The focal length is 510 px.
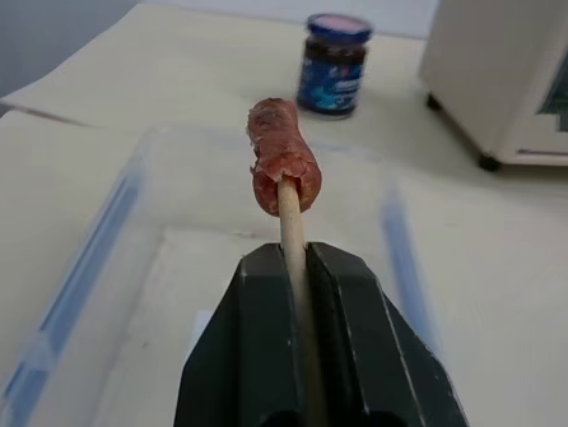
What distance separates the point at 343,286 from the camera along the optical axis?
74 millimetres

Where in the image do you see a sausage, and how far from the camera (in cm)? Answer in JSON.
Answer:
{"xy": [282, 158], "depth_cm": 12.9}

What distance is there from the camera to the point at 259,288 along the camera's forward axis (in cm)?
7.4

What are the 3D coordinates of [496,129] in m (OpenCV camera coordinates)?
(0.159, -0.064, 0.391)

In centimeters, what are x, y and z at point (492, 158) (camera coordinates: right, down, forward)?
(16.1, -4.2, 40.1)

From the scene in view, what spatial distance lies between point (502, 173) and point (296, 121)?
0.295 m

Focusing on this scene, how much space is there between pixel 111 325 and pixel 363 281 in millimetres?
189

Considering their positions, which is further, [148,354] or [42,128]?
[42,128]

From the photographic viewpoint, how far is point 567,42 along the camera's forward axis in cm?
34.5

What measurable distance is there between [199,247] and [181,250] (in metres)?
0.010

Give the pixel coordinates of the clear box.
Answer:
(83,305)

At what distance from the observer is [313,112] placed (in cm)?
46.5

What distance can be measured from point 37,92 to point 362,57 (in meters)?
0.291

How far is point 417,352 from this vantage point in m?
0.067

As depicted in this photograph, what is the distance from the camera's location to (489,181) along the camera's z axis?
15.53 inches

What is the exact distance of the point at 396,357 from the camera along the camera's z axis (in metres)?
0.065

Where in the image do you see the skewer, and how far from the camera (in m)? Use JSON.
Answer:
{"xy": [292, 222], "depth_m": 0.108}

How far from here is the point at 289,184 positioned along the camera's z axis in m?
0.126
